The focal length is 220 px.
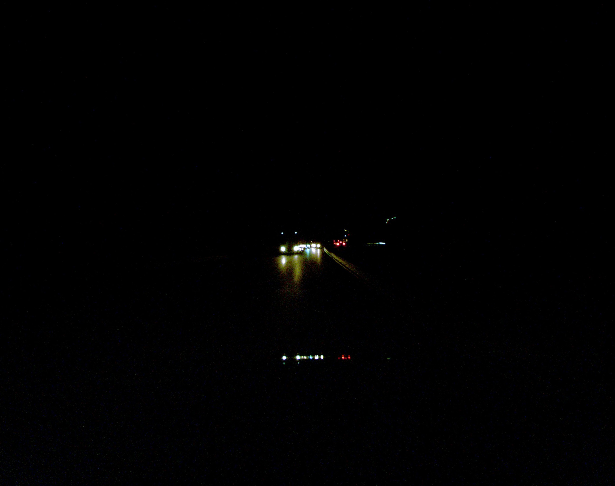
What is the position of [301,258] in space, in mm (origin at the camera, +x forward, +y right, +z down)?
(22450, -727, 1363)

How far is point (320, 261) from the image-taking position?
1869cm

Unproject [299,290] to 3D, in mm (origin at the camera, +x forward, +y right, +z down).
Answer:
(7562, -310, 1572)

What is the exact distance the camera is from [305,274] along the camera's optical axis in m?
11.3

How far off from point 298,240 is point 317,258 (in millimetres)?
9196

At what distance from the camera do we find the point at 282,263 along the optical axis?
18.0 meters

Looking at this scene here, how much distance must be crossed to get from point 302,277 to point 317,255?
59.1 ft

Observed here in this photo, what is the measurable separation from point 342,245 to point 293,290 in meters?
45.1

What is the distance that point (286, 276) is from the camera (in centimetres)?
1083

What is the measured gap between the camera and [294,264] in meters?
16.9

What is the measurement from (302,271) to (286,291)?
16.0ft

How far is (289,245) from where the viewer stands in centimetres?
3097

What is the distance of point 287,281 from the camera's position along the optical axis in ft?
31.0

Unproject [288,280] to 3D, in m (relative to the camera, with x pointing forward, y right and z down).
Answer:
(9.57, -0.88, 1.56)

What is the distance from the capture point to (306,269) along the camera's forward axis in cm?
1333

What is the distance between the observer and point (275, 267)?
15.5 metres
